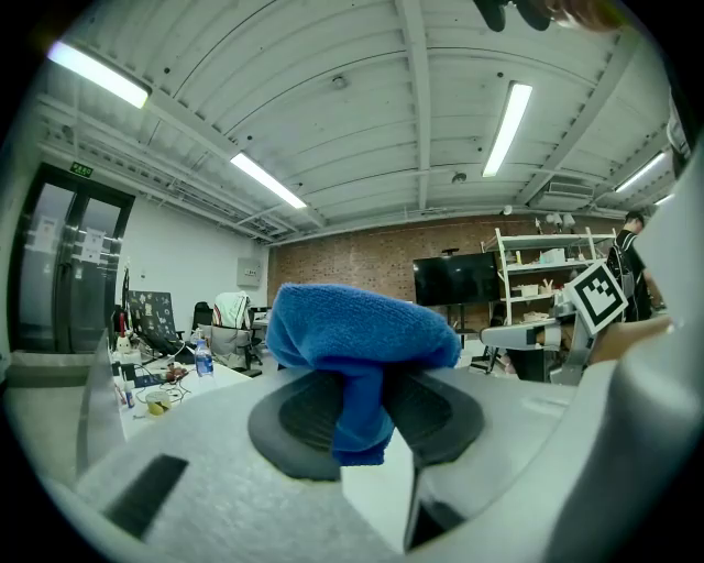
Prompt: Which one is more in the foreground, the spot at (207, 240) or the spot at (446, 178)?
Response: spot at (446, 178)

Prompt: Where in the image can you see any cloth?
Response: (359, 352)

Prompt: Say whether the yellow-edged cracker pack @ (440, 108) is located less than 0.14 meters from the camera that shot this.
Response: Not found.

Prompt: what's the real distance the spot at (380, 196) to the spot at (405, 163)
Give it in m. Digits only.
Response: 0.85

